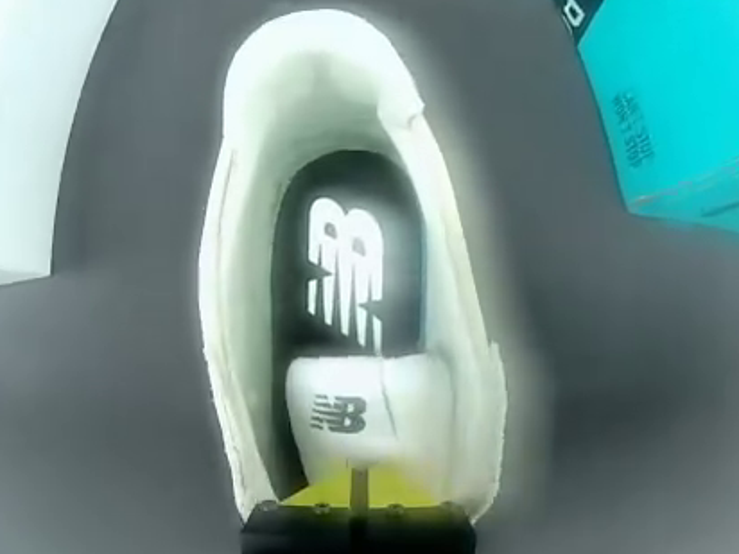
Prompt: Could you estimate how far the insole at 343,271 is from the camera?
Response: About 14.3 cm.

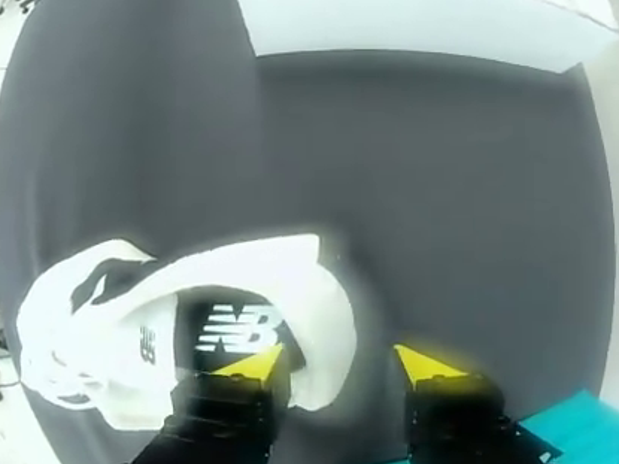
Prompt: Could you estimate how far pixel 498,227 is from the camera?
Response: About 21.6 cm.

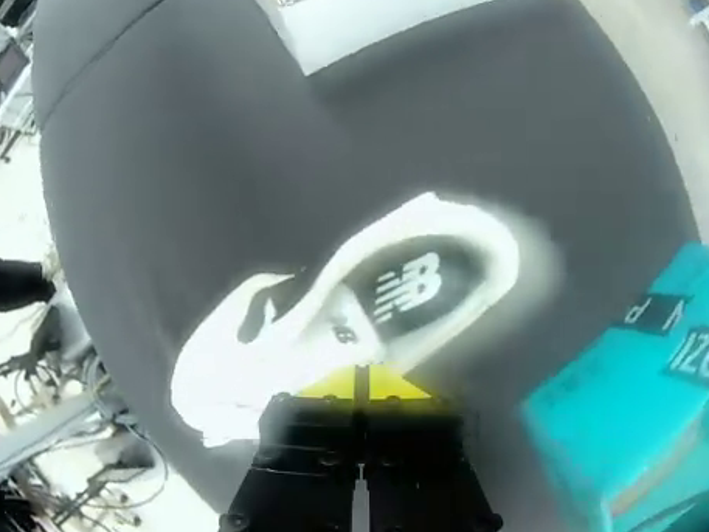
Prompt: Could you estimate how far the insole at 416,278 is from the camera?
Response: About 22.0 cm.

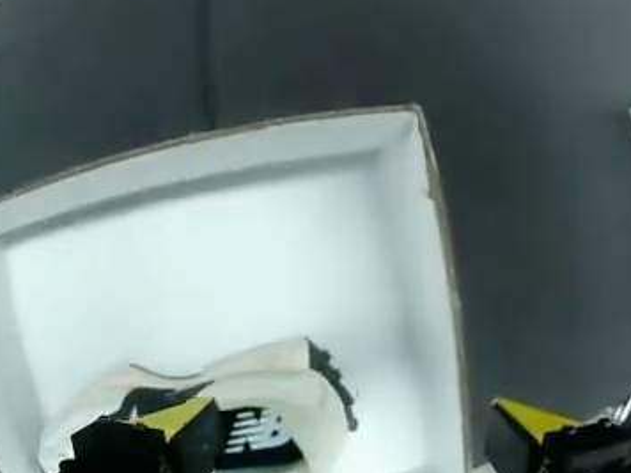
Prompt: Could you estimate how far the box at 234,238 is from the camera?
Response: About 29.3 cm.

